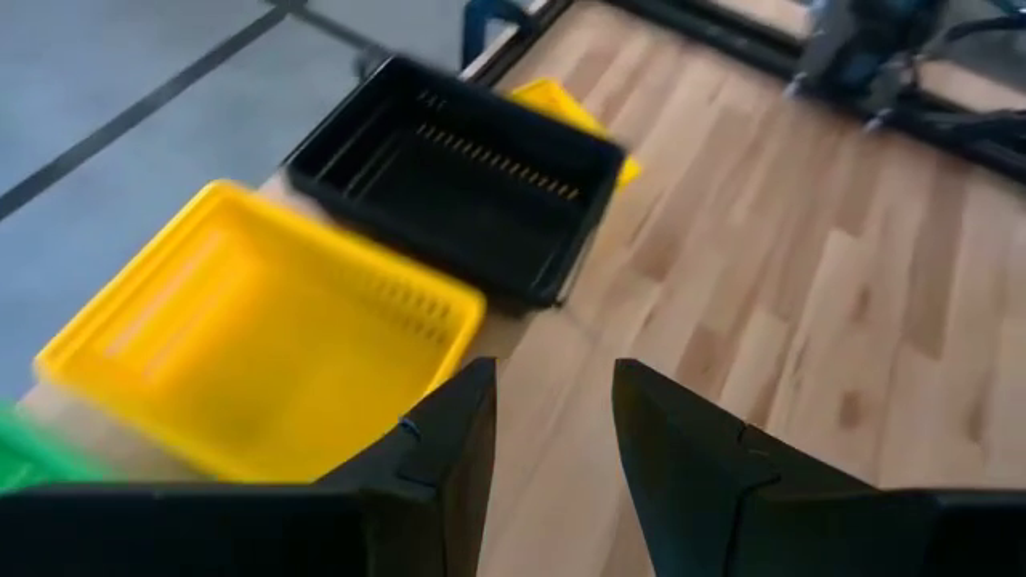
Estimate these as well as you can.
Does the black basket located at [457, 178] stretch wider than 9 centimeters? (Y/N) Y
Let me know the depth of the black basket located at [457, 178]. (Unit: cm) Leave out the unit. 34.6
